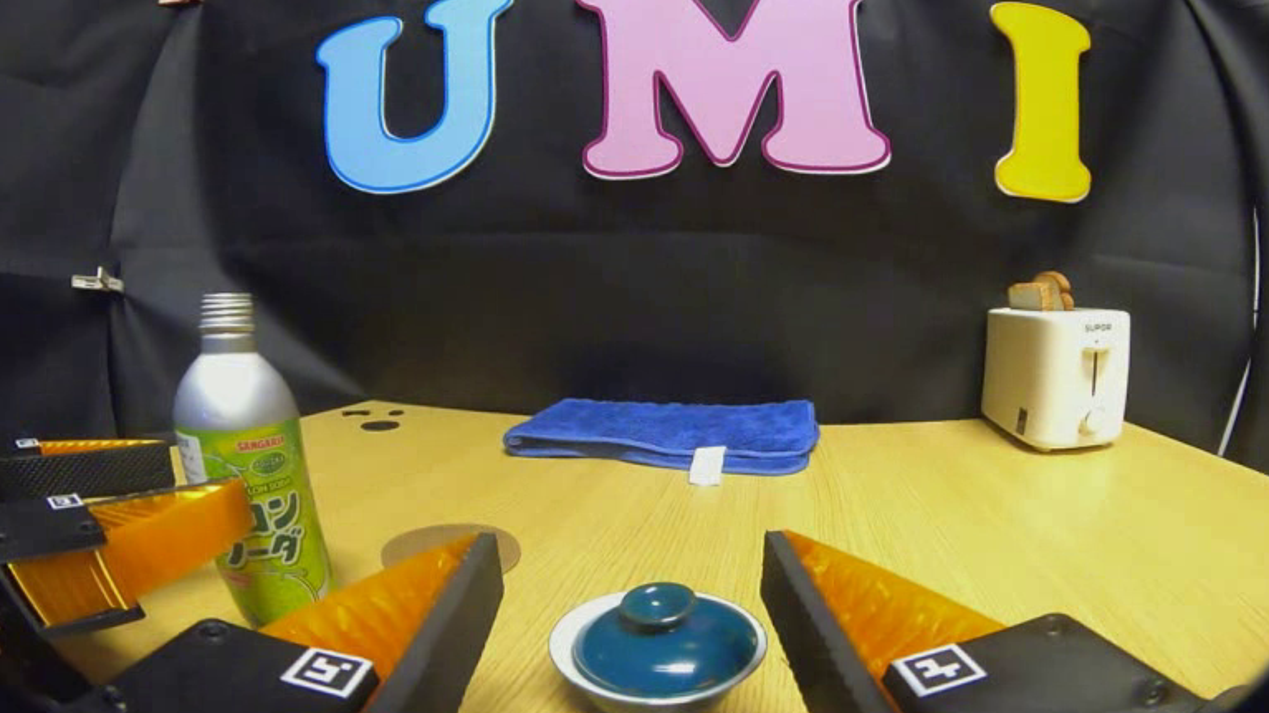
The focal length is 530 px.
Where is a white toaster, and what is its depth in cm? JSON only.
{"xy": [1059, 348], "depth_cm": 42.7}
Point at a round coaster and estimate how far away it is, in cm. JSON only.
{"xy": [419, 538], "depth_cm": 35.5}
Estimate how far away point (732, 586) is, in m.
0.29
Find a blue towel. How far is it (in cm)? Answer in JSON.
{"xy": [632, 430], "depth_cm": 63.4}
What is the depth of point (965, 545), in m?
0.30
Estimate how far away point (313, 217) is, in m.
0.74
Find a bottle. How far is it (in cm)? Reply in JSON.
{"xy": [235, 411], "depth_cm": 17.3}
